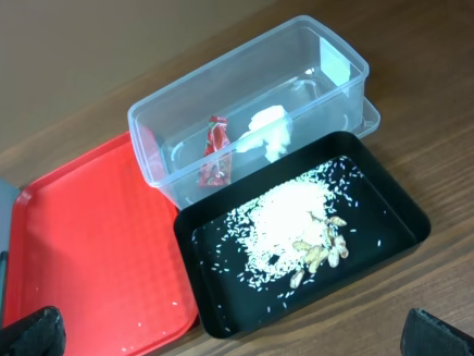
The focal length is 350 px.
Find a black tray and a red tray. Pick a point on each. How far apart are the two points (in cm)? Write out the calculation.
Black tray: at (386, 229), depth ≈ 41.3 cm
Red tray: at (97, 266), depth ≈ 52.5 cm
Difference in the image plane ≈ 38.8 cm
Depth difference = 52.5 - 41.3 = 11.2 cm
Total distance = √(difference in the image plane² + depth difference²) = √(38.8² + 11.2²) = 40.4 cm
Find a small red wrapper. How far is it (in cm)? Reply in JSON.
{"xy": [215, 170], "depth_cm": 45.4}
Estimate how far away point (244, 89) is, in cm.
58.3
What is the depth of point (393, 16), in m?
0.611
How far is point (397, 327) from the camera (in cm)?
35.6
